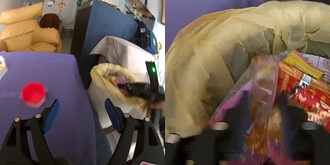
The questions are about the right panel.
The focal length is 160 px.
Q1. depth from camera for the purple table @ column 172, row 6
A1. Approximately 29 cm

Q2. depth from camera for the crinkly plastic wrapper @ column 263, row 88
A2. Approximately 12 cm

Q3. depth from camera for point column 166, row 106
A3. Approximately 11 cm

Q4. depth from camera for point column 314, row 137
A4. Approximately 7 cm

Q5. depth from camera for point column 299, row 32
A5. Approximately 18 cm

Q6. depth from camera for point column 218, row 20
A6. Approximately 17 cm

